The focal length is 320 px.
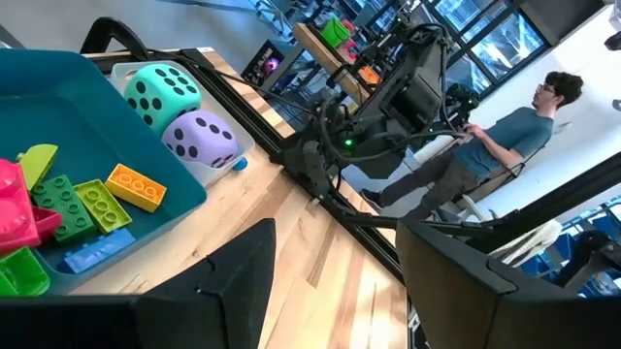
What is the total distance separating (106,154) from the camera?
413 mm

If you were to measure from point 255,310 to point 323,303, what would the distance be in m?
0.47

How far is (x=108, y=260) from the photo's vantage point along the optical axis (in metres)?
0.29

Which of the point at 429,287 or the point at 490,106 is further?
the point at 490,106

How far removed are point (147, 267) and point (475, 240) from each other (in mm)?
603

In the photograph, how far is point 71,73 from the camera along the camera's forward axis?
40.3cm

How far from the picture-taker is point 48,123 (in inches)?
15.10

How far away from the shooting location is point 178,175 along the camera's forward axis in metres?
0.41

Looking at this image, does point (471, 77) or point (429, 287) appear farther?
point (471, 77)

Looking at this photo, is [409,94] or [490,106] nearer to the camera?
[409,94]

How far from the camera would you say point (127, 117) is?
40.6cm

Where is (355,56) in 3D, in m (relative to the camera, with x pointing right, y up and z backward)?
(0.277, 0.775, -2.010)

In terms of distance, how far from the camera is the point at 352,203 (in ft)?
2.67

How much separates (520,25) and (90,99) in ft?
16.38

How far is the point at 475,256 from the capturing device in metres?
0.07

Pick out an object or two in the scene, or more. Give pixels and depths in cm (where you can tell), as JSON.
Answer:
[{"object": "cyan die", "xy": [160, 93], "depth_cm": 44.2}, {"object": "blue tray", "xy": [116, 126], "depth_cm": 41.4}, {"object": "wooden table", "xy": [301, 232], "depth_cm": 60.2}, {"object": "purple die", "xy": [202, 138], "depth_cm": 43.9}, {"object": "clear tray", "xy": [231, 159]}, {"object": "person", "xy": [506, 135]}]

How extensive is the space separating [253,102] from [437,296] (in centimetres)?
76.2

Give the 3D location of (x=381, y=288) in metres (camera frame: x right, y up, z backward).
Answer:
(0.148, -0.238, -0.671)
